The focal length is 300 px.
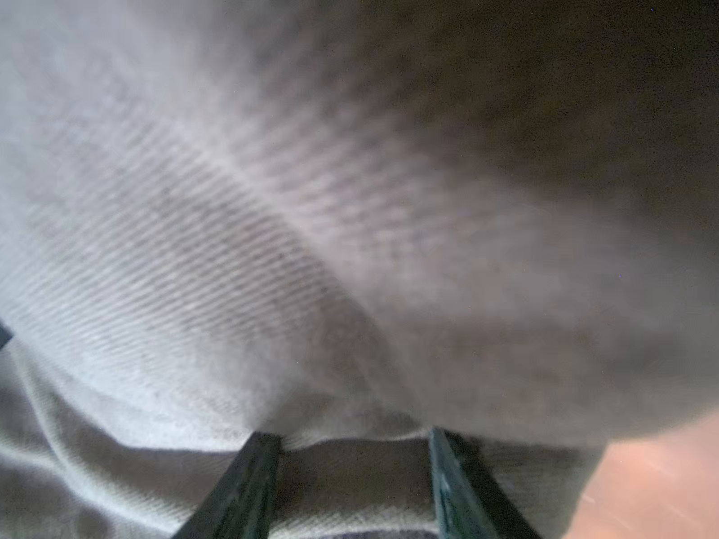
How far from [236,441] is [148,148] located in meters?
0.08

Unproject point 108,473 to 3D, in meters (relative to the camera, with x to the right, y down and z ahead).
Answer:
(-0.088, 0.067, 0.107)

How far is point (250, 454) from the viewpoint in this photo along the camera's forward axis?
0.268ft

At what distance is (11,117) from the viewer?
0.171 ft

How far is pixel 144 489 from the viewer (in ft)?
0.35

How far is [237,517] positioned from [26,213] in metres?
0.07

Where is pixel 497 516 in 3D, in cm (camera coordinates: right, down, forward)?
(2.8, 4.7, 6.1)

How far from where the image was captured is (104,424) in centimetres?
11.0

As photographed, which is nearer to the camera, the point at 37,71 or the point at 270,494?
the point at 37,71

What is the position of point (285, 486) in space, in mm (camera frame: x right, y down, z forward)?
(-23, 61, 92)

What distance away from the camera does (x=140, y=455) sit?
0.362 ft

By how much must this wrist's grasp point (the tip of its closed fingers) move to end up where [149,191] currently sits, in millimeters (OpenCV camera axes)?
(-36, -62, -45)

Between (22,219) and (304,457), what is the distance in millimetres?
88

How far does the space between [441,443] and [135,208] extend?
89mm

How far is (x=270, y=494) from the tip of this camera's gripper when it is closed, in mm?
29

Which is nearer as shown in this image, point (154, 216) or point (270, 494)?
point (154, 216)

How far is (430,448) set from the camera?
9.0 centimetres

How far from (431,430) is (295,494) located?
1.73 inches

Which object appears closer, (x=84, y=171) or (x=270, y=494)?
(x=84, y=171)

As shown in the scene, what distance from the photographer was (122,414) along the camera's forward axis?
4.11 inches

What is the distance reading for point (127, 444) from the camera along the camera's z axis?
0.11 meters

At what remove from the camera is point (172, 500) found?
4.14 inches
